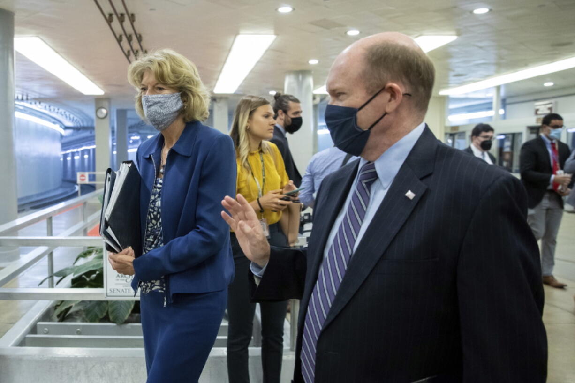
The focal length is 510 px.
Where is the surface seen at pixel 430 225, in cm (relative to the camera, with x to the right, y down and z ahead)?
(33, 8, 118)

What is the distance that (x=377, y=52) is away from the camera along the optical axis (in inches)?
52.1

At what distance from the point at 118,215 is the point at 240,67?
44.4 feet

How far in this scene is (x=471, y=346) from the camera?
1.16 meters

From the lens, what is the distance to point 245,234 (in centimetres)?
155

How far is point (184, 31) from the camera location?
1059 centimetres

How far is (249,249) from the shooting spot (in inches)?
62.4

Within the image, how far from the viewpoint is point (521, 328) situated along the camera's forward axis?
112cm

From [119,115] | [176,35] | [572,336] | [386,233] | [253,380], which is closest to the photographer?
[386,233]

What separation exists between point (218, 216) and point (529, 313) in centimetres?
126

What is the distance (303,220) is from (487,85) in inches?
612

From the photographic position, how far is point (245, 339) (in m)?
2.89

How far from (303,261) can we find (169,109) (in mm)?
919

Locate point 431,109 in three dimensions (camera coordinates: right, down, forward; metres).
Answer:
(6.07, -3.43, 21.55)

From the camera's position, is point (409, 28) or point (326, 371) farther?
point (409, 28)

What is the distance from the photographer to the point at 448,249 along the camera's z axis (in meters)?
1.17

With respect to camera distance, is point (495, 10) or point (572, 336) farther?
point (495, 10)

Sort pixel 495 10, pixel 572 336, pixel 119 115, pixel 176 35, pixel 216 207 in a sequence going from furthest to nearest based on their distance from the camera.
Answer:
pixel 119 115 → pixel 176 35 → pixel 495 10 → pixel 572 336 → pixel 216 207

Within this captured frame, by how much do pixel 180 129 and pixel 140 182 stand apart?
0.94 ft

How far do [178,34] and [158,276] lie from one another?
980 cm

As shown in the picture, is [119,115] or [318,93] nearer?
[318,93]

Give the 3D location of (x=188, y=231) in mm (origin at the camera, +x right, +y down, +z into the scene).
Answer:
(-404, 164, 2086)

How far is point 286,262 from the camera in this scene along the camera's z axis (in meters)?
1.65
